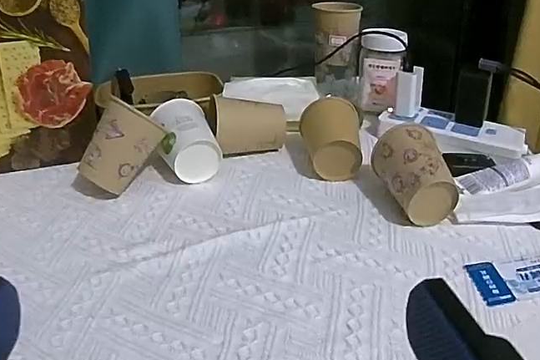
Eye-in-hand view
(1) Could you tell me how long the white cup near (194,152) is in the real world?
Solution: about 10.1 cm
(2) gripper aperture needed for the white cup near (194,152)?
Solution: about 5.7 cm
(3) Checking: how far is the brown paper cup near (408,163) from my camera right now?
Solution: about 45.3 cm
